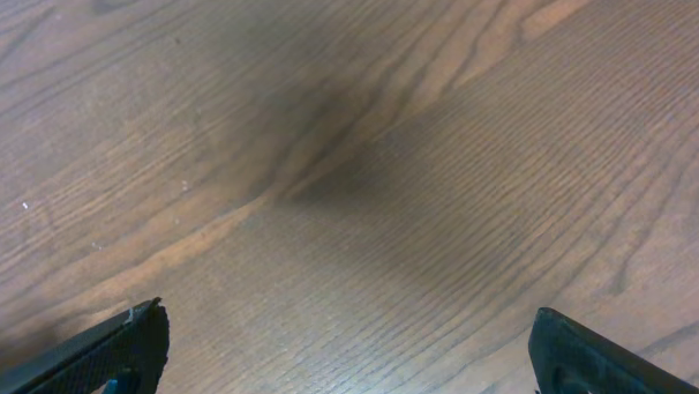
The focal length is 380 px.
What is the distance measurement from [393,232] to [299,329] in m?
0.095

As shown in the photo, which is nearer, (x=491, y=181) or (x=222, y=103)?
(x=491, y=181)

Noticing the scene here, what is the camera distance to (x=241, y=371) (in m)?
0.255

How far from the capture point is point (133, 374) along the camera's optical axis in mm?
80

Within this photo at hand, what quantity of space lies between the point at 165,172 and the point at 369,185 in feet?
0.536

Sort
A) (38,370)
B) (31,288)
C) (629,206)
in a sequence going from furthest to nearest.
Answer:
1. (31,288)
2. (629,206)
3. (38,370)

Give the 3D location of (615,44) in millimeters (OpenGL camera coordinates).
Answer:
(206, 118, -291)

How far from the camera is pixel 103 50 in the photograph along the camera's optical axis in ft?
1.091

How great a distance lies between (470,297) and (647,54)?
0.758 ft

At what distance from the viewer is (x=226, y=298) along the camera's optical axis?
268 millimetres

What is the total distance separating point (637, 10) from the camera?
0.971 feet

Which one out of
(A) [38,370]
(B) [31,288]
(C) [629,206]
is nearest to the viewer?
(A) [38,370]

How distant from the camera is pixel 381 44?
0.309 meters

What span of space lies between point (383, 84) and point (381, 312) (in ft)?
0.570

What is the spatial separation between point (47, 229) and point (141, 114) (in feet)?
0.384

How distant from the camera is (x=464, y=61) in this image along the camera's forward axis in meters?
0.298

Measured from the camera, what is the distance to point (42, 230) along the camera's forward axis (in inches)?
11.56

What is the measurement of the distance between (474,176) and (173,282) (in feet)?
0.771

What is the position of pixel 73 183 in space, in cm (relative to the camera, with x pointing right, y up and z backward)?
(-22.7, 1.1, -30.2)

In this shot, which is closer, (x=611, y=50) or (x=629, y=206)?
(x=629, y=206)

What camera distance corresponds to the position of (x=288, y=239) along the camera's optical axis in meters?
0.275

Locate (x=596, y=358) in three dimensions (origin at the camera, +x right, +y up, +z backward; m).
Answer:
(0.048, -0.031, -0.072)

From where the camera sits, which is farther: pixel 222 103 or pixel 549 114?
pixel 222 103
